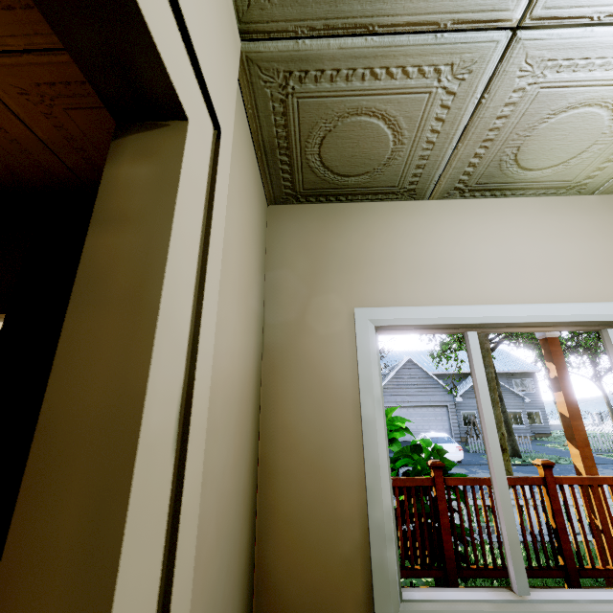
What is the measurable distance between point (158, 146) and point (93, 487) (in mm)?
583

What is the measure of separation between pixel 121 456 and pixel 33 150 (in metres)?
1.84

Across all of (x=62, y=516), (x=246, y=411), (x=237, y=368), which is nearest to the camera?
(x=62, y=516)

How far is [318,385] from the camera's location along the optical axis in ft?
5.10

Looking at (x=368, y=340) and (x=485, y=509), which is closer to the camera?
(x=368, y=340)

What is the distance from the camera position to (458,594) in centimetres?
130

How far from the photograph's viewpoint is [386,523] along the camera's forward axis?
4.40 feet

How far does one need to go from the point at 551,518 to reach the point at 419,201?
3411 mm

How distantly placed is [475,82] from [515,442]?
21.8 meters

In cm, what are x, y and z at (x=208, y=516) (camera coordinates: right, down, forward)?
(-25, 54, 78)

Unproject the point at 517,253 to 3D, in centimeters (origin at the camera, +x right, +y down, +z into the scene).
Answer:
(122, -31, 176)

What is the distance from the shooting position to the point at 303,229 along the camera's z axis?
6.12 ft

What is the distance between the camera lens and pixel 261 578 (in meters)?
1.30

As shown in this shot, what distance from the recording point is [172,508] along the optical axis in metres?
0.54

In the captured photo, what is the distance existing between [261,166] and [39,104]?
957 millimetres

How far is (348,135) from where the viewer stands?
1.46m

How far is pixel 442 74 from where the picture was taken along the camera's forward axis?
3.93 feet

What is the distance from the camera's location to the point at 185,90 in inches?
23.7

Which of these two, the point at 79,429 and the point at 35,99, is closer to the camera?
the point at 79,429

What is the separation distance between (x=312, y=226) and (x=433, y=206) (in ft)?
2.48

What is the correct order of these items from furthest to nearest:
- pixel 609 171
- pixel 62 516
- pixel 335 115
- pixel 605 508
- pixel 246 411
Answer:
pixel 605 508 > pixel 609 171 > pixel 335 115 > pixel 246 411 > pixel 62 516

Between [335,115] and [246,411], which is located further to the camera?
[335,115]

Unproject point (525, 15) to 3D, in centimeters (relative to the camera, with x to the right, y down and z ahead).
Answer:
(73, -97, 103)
